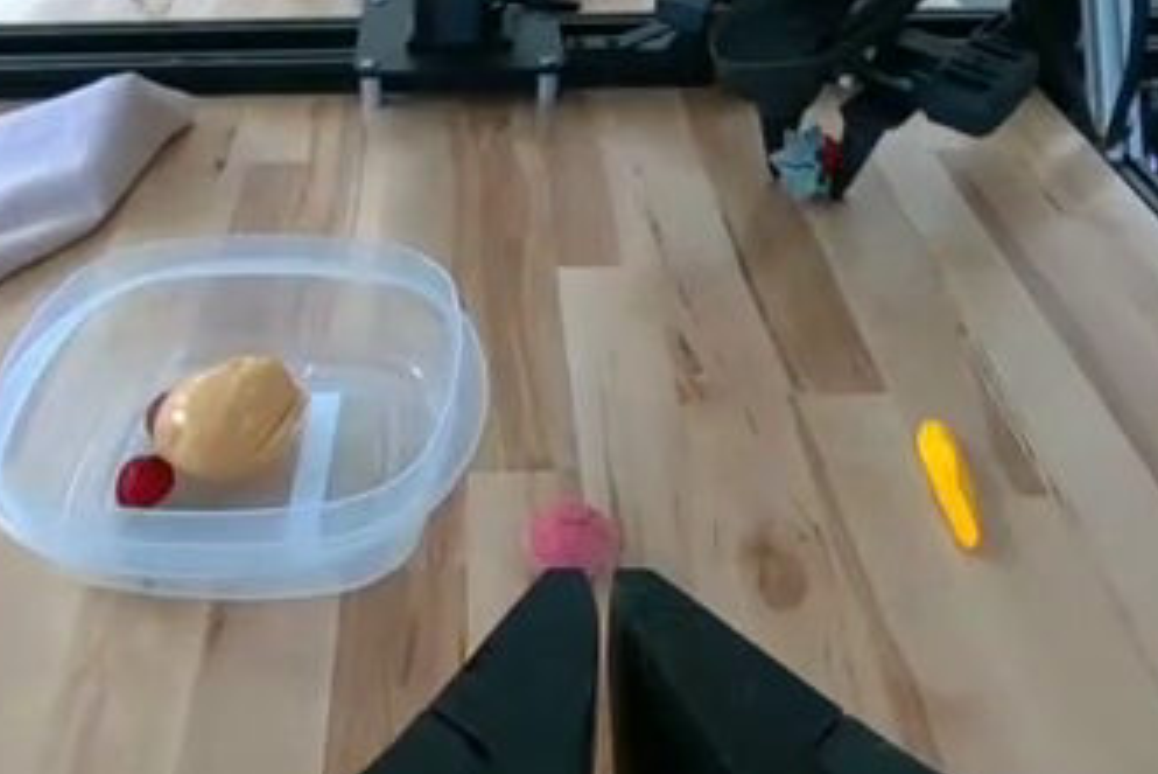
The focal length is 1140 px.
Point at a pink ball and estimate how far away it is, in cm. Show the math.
Pixel: (572, 530)
Endpoints: (529, 531), (616, 543)
Size in the image = sqrt((616 - 529)^2 + (543 - 531)^2) = 88 px
True size ≈ 3.1 cm
Distance from the camera = focal length * true size / size in the image = 1140 * 3.1 / 88 = 40.2 cm
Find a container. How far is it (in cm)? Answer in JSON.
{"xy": [334, 302], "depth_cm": 50.9}
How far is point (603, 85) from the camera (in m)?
0.705
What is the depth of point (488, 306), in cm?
52.6
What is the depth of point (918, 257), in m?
0.557
